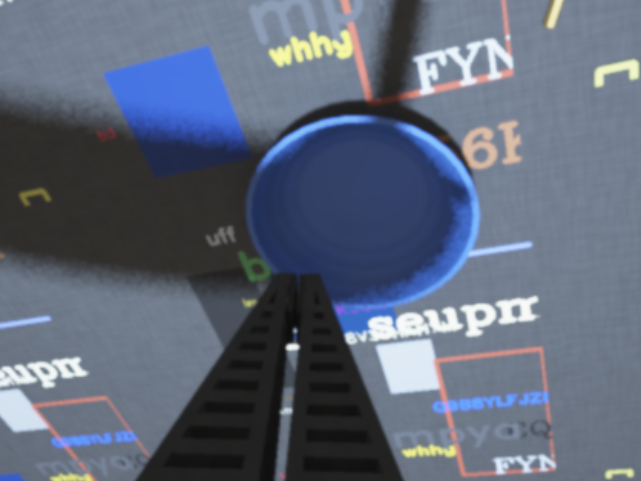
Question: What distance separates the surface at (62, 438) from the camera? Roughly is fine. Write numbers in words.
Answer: forty-eight centimetres

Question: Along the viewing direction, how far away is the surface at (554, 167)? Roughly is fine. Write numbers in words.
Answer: twenty-eight centimetres

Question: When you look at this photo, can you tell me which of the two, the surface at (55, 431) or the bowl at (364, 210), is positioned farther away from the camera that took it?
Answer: the surface at (55, 431)

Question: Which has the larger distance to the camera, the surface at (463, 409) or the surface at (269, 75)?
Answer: the surface at (463, 409)

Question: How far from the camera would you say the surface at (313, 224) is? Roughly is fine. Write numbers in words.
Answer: thirty-one centimetres

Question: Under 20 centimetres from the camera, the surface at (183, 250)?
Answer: no

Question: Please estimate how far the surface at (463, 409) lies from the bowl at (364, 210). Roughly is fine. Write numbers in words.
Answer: nineteen centimetres

